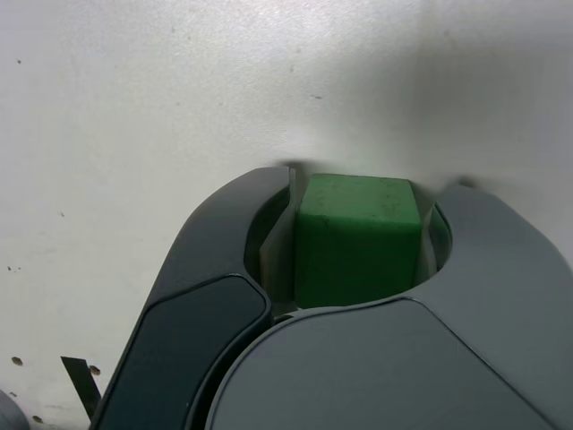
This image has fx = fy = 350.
[request] Report the depth value at the spot at pixel (x=149, y=33).
[reply] ~134 millimeters
[request] The green cube located at (x=355, y=236) vs the spot at pixel (x=98, y=222), which is nearer the lens?
[reply] the green cube located at (x=355, y=236)
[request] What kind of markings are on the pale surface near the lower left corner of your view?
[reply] Small brownish spots
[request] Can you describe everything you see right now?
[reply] I'm looking down at a pale, slightly marked surface with my dark grey gripper at the bottom of the view. A green block sits between the gripper's two fingers. There are a few brownish spots and a dark strip near the lower left corner.
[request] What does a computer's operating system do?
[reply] It manages the computer's hardware and lets other programs run on it.
[request] I wonder if the spot at pixel (x=138, y=262) is further away from the camera than the spot at pixel (x=249, y=107).
[reply] yep
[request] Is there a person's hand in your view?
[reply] No, there isn't.
